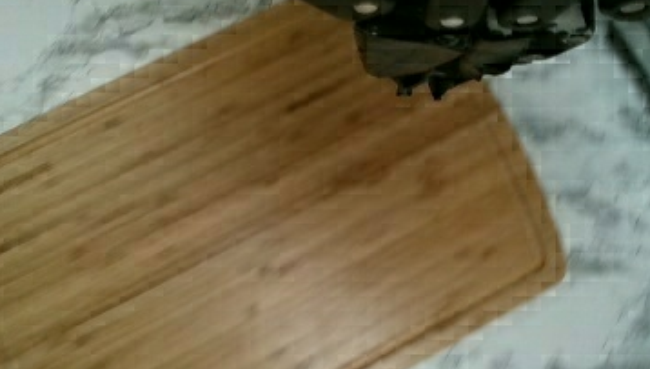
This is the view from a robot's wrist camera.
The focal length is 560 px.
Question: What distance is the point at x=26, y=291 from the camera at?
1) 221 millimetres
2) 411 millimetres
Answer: 2)

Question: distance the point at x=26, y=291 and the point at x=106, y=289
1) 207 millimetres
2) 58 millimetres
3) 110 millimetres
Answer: 2)

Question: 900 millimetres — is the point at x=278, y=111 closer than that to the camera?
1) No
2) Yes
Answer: 2)

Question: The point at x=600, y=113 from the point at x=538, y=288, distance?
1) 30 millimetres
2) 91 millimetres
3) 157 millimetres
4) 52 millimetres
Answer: 3)

